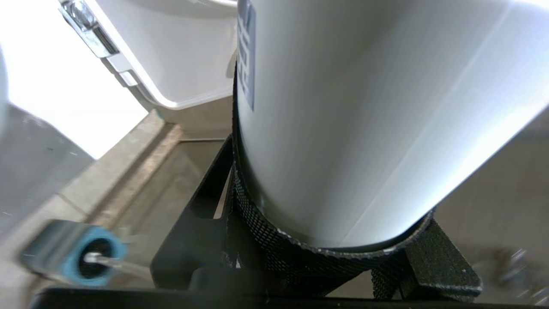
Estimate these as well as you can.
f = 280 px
how far is the spot at pixel (54, 97) from the spot at pixel (177, 171) in real life
In centimeters, please. Round it. Say it as you would aloud.
Answer: Sixty-five centimetres.
how far is the spot at pixel (41, 265) from the spot at pixel (101, 215) in real life
In centimeters, please. Round it. Say it as you would aloud.
Answer: Eighteen centimetres.
how far is the spot at pixel (57, 77) from the spot at pixel (21, 102) in real life
In centimeters, please. Round it. Say it as you would aloud.
Answer: Four centimetres.
